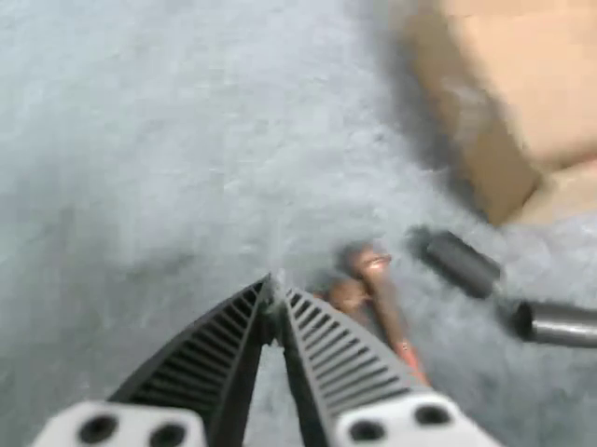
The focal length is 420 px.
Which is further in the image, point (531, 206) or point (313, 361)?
point (531, 206)

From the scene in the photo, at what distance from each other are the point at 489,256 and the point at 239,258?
4.84 inches

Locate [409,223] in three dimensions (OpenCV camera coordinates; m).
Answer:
(0.058, 0.000, 0.216)

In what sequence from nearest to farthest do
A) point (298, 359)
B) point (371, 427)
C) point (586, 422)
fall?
point (371, 427) → point (298, 359) → point (586, 422)

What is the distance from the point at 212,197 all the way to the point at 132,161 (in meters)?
0.053

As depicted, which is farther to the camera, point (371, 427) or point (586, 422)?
point (586, 422)

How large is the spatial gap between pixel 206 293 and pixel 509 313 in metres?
0.142

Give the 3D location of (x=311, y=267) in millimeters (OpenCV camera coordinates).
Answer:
(7, 22, 208)

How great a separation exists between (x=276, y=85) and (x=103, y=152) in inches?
4.30

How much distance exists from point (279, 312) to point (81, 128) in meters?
0.198

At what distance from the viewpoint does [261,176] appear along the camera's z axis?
0.759ft

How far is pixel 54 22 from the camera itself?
0.287m

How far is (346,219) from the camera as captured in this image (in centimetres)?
21.8

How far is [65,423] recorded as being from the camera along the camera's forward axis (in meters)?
0.071

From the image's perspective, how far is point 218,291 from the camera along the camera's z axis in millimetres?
205

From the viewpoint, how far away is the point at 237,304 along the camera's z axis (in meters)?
0.118

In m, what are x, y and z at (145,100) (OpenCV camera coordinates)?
(-0.092, -0.075, 0.257)

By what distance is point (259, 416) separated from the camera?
18.1 centimetres

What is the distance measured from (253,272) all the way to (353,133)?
0.323 ft

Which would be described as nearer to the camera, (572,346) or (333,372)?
(333,372)

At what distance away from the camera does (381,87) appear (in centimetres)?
25.4

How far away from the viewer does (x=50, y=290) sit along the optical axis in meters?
0.210

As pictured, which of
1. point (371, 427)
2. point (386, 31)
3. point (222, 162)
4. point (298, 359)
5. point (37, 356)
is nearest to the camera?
point (371, 427)
